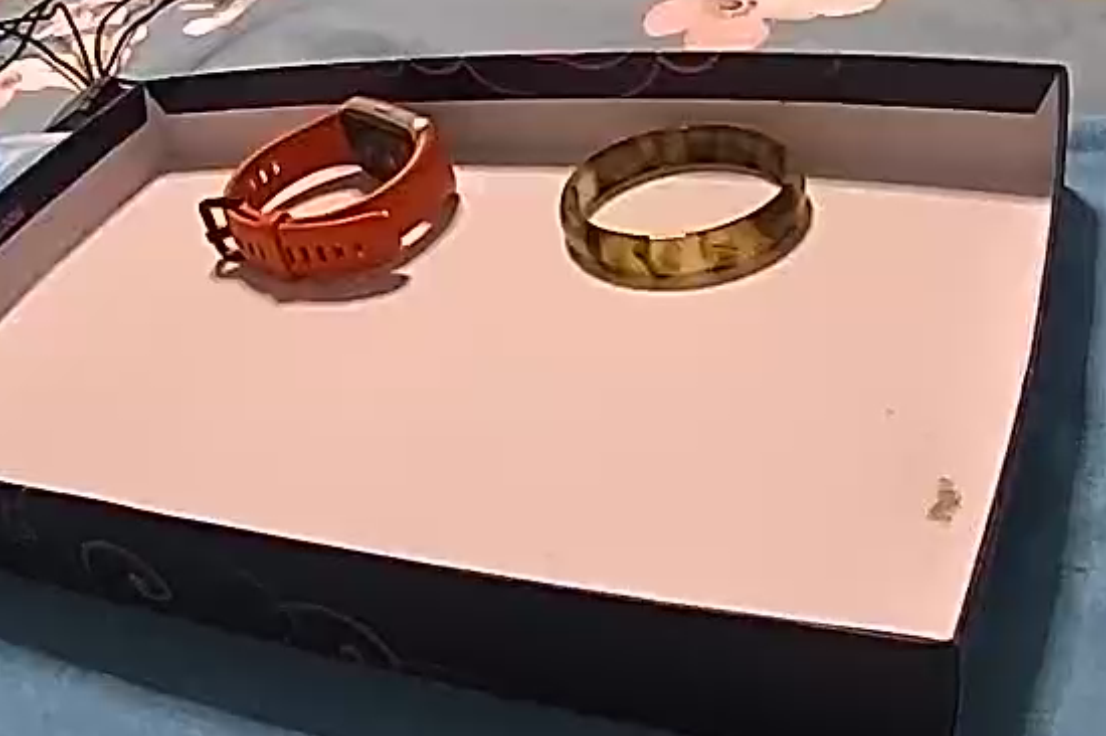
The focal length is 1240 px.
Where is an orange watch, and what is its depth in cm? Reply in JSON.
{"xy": [375, 139], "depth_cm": 34.4}
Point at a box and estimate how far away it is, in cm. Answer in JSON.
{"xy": [710, 511], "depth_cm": 22.7}
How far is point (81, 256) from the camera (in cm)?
37.0
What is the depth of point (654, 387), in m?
0.257
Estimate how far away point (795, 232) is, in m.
0.287
